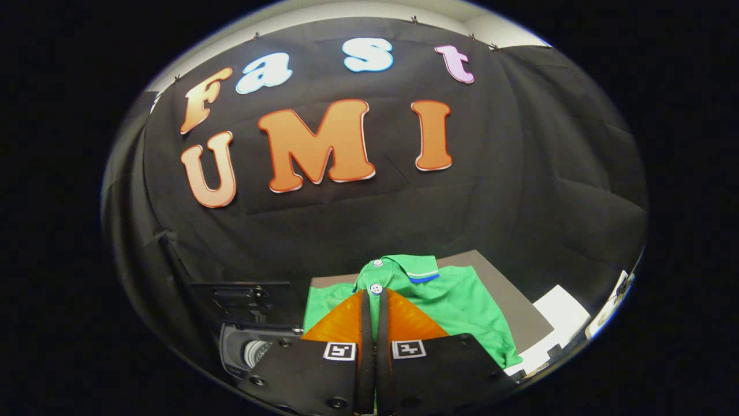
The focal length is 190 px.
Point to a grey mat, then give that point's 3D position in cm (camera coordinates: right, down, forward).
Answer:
(508,300), at (26.1, 19.9, 24.8)

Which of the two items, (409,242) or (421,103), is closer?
(421,103)

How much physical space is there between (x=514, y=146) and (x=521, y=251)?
0.735 meters

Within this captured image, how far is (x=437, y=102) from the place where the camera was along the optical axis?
57.4 cm

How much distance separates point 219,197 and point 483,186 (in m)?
1.149

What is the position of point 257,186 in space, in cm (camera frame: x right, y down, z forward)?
(-43.1, -10.3, 58.3)

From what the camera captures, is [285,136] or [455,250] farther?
[455,250]

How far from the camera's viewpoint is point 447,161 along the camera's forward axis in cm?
66.7

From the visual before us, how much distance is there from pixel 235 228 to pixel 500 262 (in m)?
1.478

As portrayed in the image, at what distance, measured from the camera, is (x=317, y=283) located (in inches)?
14.37

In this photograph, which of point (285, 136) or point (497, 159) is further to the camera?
point (497, 159)

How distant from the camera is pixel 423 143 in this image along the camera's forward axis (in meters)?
0.626

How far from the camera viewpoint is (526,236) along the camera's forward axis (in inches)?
33.01

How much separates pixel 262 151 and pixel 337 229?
0.441m

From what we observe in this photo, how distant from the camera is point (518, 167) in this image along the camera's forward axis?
0.738m

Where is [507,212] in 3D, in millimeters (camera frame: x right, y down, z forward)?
(719, 10, 823)

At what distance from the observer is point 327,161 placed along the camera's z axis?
0.595 m

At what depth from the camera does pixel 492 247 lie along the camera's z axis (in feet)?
2.921

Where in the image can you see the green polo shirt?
(456, 300)
